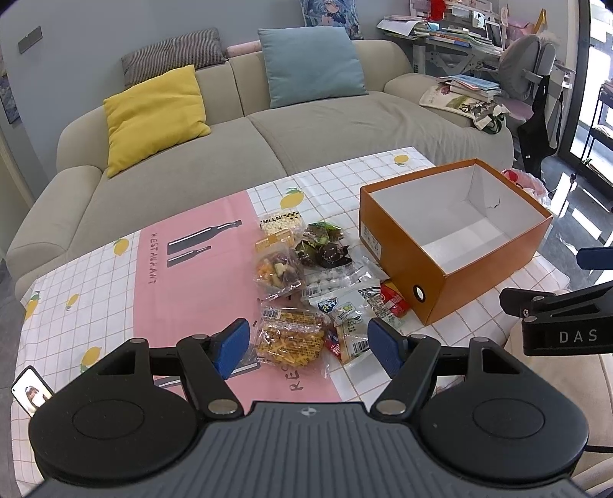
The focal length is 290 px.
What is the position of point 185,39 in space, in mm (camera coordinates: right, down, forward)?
(-577, -1018, 960)

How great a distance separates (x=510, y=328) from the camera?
1.155ft

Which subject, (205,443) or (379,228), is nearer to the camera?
(205,443)

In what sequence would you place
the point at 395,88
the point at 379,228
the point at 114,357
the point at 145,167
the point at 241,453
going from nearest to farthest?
the point at 241,453 < the point at 114,357 < the point at 379,228 < the point at 145,167 < the point at 395,88

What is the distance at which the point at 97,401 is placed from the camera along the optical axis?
51 mm

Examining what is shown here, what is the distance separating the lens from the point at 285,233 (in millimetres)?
483

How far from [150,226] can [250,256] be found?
31.8cm

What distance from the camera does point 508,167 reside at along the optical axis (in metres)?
0.982

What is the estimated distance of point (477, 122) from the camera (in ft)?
2.920

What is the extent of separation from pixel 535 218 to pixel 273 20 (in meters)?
1.453

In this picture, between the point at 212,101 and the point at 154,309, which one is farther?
the point at 212,101

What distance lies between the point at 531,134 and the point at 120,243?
1633 millimetres

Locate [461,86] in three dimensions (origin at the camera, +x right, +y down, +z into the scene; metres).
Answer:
(0.655, -0.723, 0.931)

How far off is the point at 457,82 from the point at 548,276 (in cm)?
97.2

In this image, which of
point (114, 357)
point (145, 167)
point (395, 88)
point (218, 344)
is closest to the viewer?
point (114, 357)

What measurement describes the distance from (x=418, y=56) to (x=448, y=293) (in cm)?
160.9

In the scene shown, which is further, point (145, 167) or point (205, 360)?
point (145, 167)

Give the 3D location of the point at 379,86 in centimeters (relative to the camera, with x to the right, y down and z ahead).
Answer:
(37.5, -89.8, 128.1)

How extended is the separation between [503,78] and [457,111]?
0.387 metres

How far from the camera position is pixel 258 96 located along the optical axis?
114.9cm

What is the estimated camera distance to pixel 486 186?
0.497 m

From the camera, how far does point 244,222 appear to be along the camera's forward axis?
23.34 inches

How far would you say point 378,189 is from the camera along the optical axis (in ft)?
1.485
